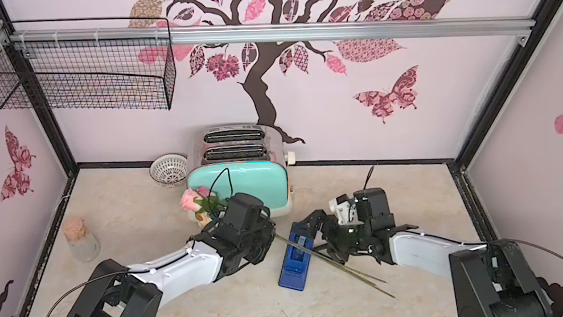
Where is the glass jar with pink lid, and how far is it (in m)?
(85, 245), 0.985 m
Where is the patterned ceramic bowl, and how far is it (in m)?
(168, 168), 1.192 m
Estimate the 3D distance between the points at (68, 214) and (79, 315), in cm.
69.1
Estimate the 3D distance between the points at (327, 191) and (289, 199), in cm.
14.1
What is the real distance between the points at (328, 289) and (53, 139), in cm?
84.6
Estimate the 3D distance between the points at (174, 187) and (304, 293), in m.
0.452
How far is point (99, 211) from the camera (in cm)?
112.9
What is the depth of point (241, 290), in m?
0.973
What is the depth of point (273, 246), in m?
1.056
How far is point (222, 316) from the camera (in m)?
0.935
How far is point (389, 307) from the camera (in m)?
0.947
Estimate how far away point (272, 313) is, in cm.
93.5
